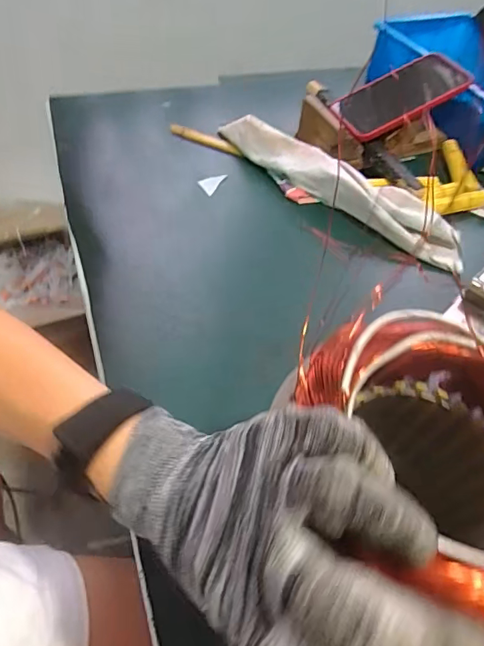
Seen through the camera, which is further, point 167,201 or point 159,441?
point 167,201

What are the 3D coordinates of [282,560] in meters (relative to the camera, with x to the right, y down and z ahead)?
(0.012, 0.072, 0.145)

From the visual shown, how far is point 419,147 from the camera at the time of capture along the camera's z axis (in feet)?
2.098

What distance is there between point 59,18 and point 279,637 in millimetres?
1571

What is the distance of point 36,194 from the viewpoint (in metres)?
1.109

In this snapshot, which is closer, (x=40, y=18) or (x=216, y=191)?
(x=216, y=191)

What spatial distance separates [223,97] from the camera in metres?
0.699

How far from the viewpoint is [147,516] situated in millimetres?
215

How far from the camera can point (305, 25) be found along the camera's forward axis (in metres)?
1.427

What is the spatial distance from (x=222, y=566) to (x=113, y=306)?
0.325 meters

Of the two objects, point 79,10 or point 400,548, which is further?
point 79,10

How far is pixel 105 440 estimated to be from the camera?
23.8cm

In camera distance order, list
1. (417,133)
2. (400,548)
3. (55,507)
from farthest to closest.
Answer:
(55,507)
(417,133)
(400,548)

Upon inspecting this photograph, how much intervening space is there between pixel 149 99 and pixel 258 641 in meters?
0.685

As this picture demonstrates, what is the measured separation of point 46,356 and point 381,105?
624 mm

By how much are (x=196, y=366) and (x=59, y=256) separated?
805 mm

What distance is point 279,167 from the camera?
573 millimetres

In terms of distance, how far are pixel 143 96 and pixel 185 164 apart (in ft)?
0.578

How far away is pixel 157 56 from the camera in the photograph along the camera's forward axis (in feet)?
4.872

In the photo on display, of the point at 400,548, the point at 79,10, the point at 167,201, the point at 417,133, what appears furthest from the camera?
the point at 79,10

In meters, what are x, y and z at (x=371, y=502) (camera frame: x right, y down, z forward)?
(0.039, 0.054, 0.144)

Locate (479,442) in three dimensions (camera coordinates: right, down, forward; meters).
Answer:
(0.123, 0.062, 0.247)

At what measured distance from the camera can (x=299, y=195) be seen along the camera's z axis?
1.830 feet
